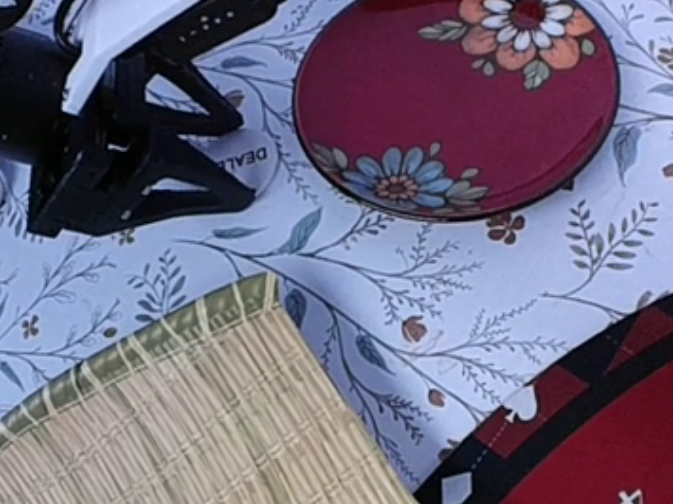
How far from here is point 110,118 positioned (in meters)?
0.254

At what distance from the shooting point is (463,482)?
0.232 m

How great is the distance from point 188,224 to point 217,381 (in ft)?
0.330

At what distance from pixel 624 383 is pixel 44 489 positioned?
0.257 metres

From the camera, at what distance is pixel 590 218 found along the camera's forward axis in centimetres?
26.7

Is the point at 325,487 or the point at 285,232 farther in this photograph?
the point at 285,232

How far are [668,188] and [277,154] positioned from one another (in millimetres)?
191

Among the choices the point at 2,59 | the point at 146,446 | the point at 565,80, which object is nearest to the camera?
the point at 2,59

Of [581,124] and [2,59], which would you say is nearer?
[2,59]

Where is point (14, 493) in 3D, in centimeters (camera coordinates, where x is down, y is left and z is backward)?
(11.3, 15.0, -26.2)

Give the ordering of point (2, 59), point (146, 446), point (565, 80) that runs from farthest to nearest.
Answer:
point (565, 80) → point (146, 446) → point (2, 59)

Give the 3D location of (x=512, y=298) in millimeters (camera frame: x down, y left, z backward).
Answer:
(18, -73, -261)

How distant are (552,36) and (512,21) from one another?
0.024 metres

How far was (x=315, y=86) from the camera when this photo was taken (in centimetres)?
32.1

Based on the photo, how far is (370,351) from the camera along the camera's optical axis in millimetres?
268

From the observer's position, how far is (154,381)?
0.863 feet

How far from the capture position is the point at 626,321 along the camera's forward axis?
0.792 ft

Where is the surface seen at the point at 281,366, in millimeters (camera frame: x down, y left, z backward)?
(45, 21, -248)

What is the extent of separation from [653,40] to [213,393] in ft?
0.905

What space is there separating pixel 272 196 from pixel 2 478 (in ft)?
0.626

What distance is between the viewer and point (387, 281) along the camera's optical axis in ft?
0.921

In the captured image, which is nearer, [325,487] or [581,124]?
[325,487]

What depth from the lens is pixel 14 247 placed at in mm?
360
